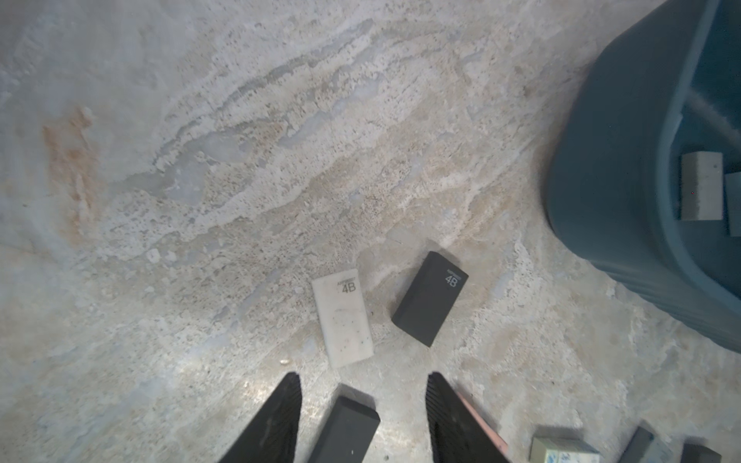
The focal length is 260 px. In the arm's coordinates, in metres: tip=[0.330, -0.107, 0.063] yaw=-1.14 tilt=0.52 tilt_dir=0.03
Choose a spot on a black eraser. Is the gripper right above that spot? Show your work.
Black eraser: pixel (428, 301)
Where the gripper would land: (349, 340)
Offset right in the picture: about 0.044 m
Offset up in the picture: about 0.016 m
Picture right, in the arm's axes = (cos(yaw), sin(yaw)) = (cos(-1.14), sin(-1.14)) = (0.418, -0.909)
Picture up, in the arm's axes = (-sin(yaw), cos(yaw)) = (0.909, 0.418)
Move = offset right * picture right + offset up * picture up = 0.044 * (0.418, -0.909) + 0.016 * (0.909, 0.418) = (0.033, -0.033) m
Goal = tip + move = (0.330, -0.107) + (0.033, -0.033) = (0.363, -0.140) m
Length of the move = sqrt(0.033^2 + (-0.033)^2) = 0.047 m
Lined up (within 0.02 m)? 0.047 >= 0.02, so no
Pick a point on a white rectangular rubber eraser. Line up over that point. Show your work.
White rectangular rubber eraser: pixel (338, 294)
Where the gripper would land: (349, 340)
Offset right in the picture: about -0.005 m
Offset up in the picture: about 0.022 m
Picture right, in the arm's axes = (cos(yaw), sin(yaw)) = (cos(-1.14), sin(-1.14)) = (0.418, -0.909)
Picture up, in the arm's axes = (-sin(yaw), cos(yaw)) = (0.909, 0.418)
Move = offset right * picture right + offset up * picture up = -0.005 * (0.418, -0.909) + 0.022 * (0.909, 0.418) = (0.018, 0.014) m
Goal = tip + move = (0.330, -0.107) + (0.018, 0.014) = (0.348, -0.093) m
Length of the move = sqrt(0.018^2 + 0.014^2) = 0.023 m
Lined up already (within 0.02 m)? 0.023 >= 0.02, so no
